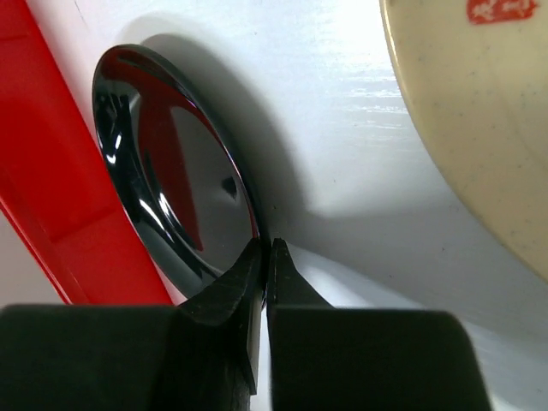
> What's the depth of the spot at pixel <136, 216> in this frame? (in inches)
9.2
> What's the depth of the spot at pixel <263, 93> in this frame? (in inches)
4.7
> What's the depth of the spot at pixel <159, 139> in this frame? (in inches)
7.1
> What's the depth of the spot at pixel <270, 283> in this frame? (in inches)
3.6
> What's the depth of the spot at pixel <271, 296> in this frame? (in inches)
3.3
